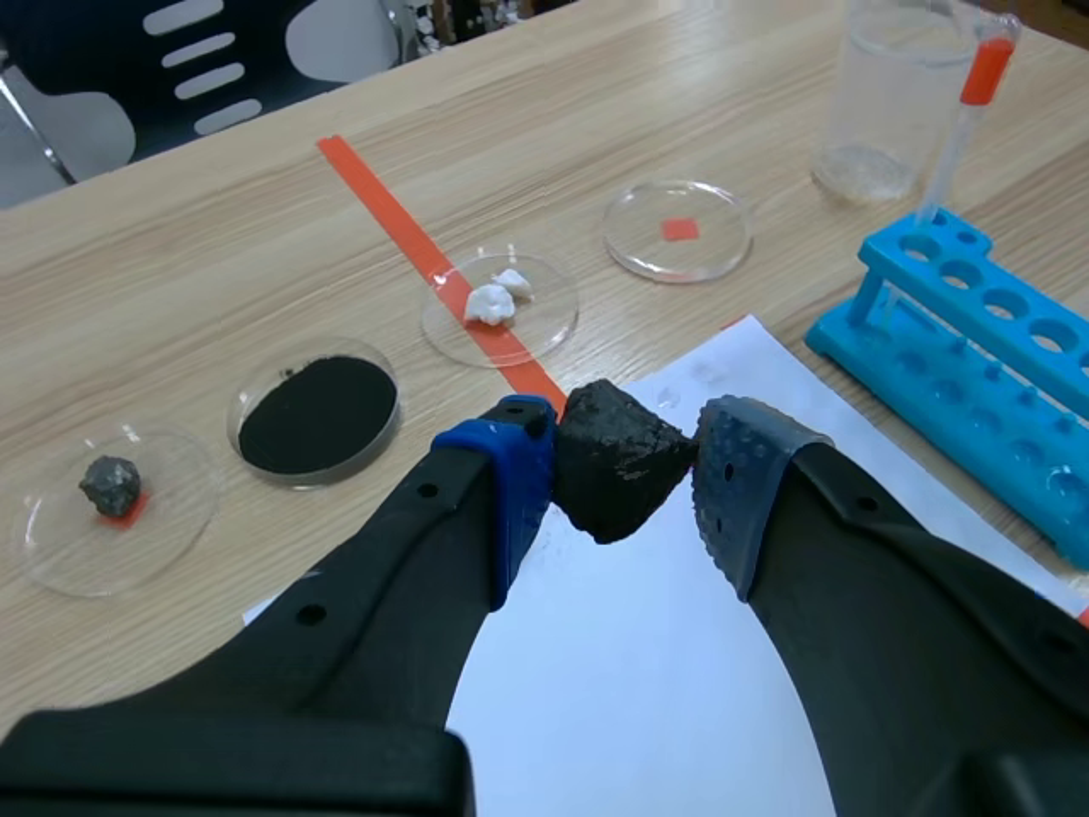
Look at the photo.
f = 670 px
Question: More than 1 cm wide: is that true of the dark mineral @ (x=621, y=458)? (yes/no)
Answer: Yes.

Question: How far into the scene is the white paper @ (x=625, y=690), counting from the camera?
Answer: The depth is 26.8 cm.

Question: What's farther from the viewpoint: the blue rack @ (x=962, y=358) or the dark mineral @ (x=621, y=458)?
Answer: The blue rack is deeper.

